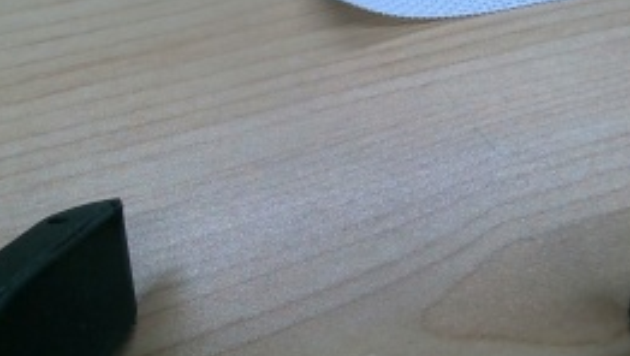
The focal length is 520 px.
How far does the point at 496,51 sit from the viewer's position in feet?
0.409

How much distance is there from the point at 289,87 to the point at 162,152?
32mm

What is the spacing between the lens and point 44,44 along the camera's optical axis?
129 mm

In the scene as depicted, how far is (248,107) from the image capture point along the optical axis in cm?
11.9

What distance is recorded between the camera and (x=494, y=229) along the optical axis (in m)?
0.104

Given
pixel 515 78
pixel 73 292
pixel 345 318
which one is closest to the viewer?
pixel 73 292

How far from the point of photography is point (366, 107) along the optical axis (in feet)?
0.387

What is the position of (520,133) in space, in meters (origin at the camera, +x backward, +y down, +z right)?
(-0.114, -0.010, 0.045)

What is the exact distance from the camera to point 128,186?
110mm

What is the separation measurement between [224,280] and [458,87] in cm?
6.7

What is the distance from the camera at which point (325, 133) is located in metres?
0.115

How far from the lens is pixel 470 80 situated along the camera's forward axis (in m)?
0.121

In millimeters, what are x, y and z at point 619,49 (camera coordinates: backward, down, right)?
(-124, -31, 74)

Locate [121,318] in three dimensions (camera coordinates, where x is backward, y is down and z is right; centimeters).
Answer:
(-8.9, 2.4, -3.3)

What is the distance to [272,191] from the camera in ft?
0.358

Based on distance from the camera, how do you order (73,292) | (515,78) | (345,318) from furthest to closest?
(515,78) → (345,318) → (73,292)

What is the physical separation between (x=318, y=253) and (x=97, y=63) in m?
0.071

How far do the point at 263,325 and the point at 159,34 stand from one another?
0.076 meters

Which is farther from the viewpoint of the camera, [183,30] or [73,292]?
[183,30]

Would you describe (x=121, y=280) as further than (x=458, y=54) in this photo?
No

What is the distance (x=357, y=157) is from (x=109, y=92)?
0.194 ft

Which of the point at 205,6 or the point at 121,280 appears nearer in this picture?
the point at 121,280

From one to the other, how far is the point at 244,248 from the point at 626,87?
9.4 cm
